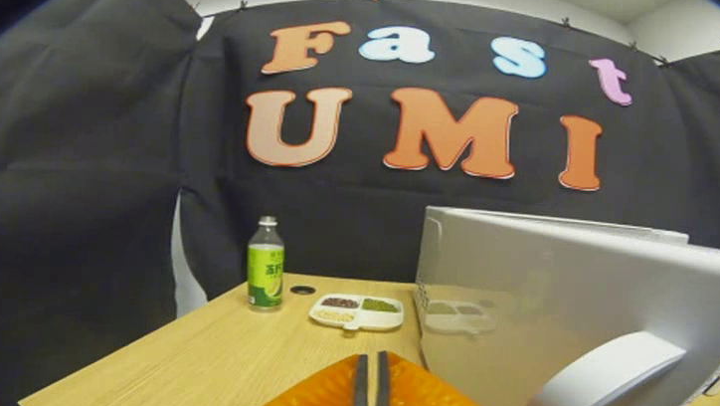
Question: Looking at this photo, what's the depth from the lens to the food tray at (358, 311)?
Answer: About 0.560 m from the camera.

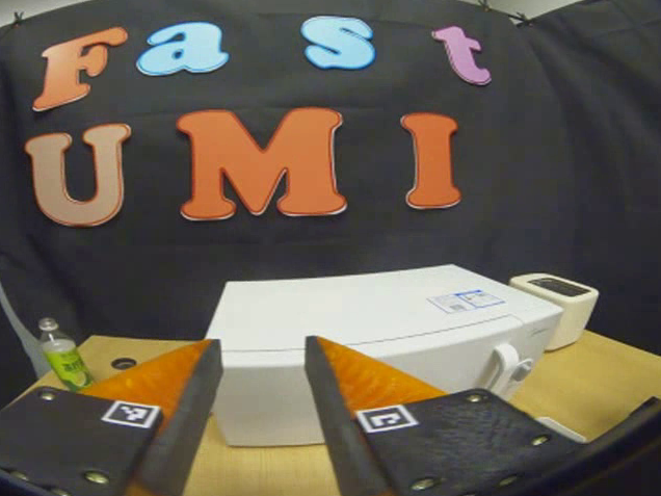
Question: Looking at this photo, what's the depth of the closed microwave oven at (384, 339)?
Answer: About 0.363 m from the camera.

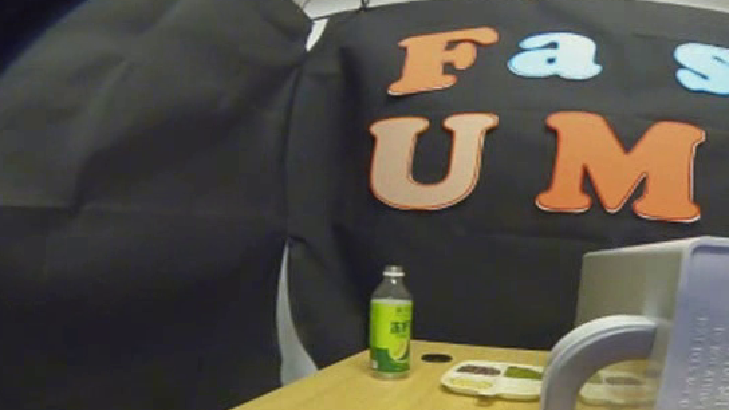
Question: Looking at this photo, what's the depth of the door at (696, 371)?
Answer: About 0.088 m from the camera.

